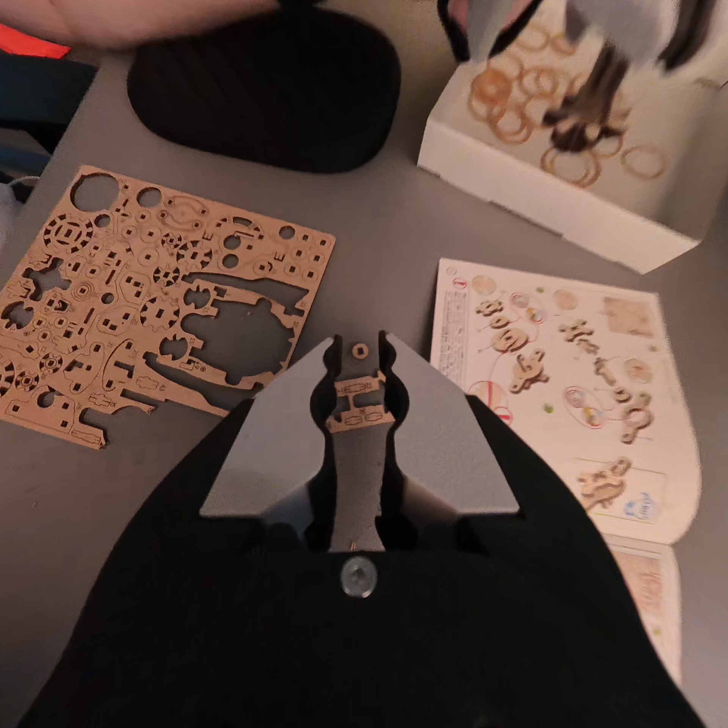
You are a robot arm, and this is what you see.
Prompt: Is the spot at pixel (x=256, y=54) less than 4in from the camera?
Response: No

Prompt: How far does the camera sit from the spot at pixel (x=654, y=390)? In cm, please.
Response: Approximately 16.9cm

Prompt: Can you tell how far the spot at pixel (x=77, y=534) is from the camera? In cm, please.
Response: Approximately 16.1cm

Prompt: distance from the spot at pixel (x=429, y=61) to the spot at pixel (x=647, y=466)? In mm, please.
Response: Approximately 312mm

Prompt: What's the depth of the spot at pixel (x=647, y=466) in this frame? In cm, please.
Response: Approximately 15.6cm

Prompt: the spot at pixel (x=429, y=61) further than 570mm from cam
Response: No

